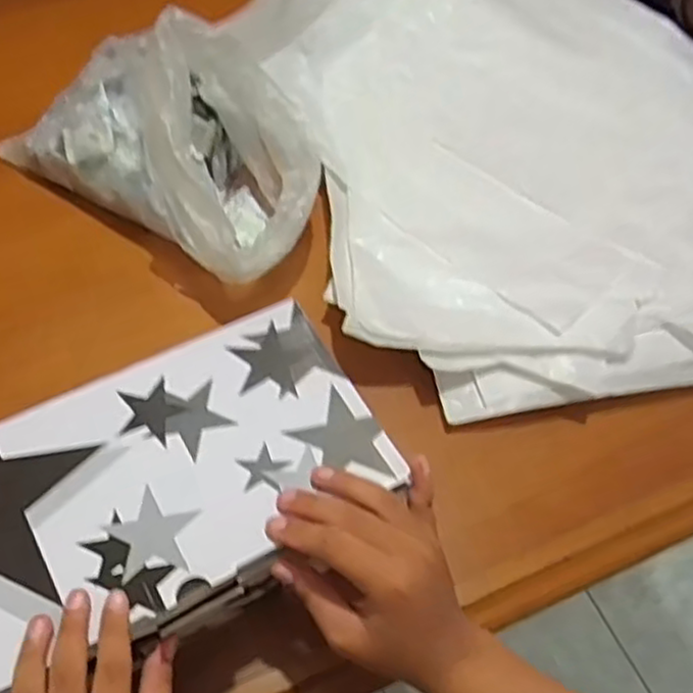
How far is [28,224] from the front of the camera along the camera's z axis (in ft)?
2.04

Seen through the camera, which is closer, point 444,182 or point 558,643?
point 444,182

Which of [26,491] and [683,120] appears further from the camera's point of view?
[683,120]

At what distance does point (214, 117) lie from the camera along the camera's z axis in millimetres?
645

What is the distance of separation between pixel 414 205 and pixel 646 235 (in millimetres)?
185

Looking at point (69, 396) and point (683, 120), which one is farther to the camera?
point (683, 120)

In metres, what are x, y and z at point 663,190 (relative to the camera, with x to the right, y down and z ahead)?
(0.257, -0.122, 0.662)

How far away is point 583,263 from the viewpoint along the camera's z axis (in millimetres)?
617

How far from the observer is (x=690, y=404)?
597mm

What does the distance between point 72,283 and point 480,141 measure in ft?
1.21

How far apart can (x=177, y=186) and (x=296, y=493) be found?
0.27 metres

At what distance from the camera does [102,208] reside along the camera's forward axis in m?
0.63

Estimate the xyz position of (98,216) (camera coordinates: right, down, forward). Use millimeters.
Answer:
(-209, -106, 627)

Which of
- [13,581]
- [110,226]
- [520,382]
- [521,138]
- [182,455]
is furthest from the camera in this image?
[521,138]

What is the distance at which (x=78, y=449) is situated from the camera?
1.369 feet

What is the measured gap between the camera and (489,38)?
0.75 m

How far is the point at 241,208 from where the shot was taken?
0.64 meters

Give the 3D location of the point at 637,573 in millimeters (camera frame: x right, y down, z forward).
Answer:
(504, 399, 1301)

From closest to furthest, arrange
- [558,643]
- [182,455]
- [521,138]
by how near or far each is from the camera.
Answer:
[182,455], [521,138], [558,643]

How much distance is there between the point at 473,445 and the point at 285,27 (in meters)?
0.46

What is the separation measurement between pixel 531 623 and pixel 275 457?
3.103 feet

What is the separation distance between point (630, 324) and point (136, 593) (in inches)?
15.82

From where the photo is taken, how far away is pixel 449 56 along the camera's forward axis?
0.73m
